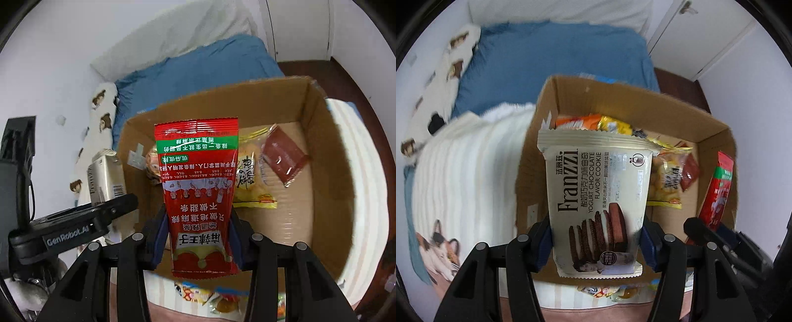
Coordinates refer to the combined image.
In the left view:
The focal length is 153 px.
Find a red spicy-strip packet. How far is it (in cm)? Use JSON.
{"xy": [198, 188], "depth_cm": 9.1}
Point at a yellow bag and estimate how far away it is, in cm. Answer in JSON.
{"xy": [250, 173], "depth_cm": 20.2}
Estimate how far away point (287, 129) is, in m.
0.230
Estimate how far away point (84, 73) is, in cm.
98.9
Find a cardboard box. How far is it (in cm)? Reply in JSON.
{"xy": [319, 139], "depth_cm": 16.2}
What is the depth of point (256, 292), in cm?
4.0
